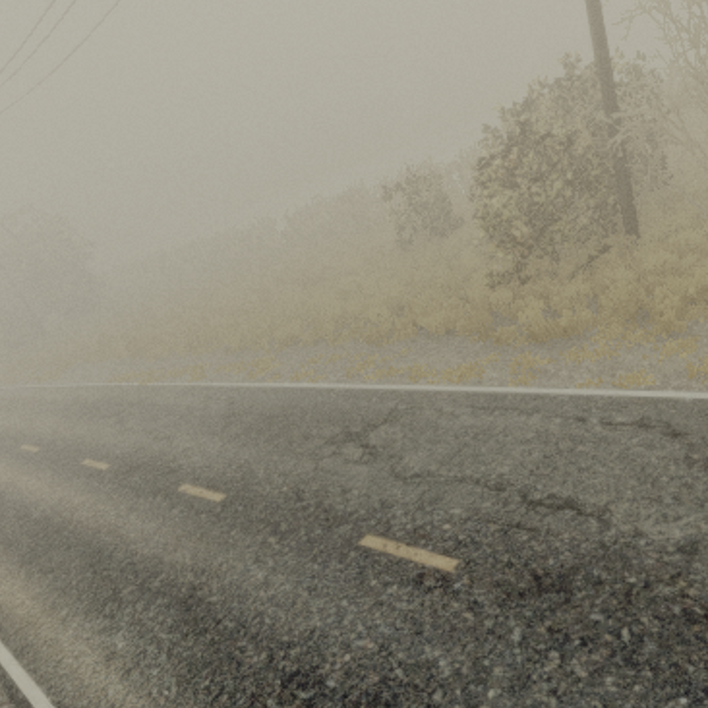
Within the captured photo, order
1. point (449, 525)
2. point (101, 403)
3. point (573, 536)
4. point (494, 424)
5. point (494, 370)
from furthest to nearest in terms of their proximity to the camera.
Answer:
point (101, 403)
point (494, 370)
point (494, 424)
point (449, 525)
point (573, 536)

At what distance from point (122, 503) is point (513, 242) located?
30.3ft

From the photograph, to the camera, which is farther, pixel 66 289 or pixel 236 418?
pixel 66 289

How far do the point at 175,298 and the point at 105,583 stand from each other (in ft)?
78.4

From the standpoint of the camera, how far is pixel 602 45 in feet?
40.5

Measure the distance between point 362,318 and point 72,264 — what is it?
97.9ft

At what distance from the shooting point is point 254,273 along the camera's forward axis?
2953 cm

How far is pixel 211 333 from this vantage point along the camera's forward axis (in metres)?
21.0

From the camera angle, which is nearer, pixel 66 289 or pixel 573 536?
pixel 573 536

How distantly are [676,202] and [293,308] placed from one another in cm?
1147

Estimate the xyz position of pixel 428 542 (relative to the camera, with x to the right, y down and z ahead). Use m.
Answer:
(0.86, 2.17, 6.79)

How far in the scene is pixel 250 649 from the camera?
6.48m

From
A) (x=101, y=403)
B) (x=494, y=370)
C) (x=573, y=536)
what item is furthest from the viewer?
(x=101, y=403)

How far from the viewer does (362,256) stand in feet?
76.2

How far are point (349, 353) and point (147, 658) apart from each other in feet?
29.3

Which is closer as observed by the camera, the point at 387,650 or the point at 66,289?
the point at 387,650

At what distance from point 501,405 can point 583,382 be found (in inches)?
49.8

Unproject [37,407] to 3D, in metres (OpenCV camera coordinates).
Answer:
(-11.18, 2.08, 23.06)

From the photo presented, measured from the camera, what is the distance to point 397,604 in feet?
20.0

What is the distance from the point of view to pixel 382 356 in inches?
543

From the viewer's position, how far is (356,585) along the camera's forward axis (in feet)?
21.8

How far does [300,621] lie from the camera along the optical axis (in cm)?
650
